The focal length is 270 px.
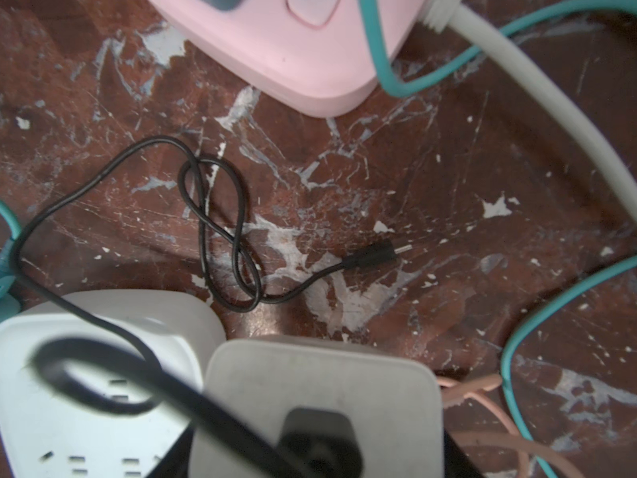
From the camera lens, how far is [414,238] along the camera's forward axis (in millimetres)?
125

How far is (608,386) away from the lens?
133mm

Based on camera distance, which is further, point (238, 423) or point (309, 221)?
point (309, 221)

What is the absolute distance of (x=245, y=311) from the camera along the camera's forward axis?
0.131 m

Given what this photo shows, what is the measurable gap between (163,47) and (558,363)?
0.740ft

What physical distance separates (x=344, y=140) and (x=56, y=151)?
13.5cm

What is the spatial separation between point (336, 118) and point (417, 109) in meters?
0.034

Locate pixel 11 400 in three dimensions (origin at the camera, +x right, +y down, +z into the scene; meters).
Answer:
(-0.134, 0.066, 0.113)

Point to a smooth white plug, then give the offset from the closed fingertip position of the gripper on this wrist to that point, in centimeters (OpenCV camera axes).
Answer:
(322, 397), offset (0.5, -1.7, -3.3)

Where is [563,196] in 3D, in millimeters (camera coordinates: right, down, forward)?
(105, -17, 119)

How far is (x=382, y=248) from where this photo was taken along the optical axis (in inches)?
4.73

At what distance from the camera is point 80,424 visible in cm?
11.2

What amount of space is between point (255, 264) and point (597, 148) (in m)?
0.142

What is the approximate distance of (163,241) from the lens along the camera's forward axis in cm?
12.9

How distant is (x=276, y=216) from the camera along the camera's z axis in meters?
0.125

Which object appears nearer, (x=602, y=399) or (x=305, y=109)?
(x=305, y=109)

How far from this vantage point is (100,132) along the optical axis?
12.1 cm

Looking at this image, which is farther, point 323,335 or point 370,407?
point 323,335
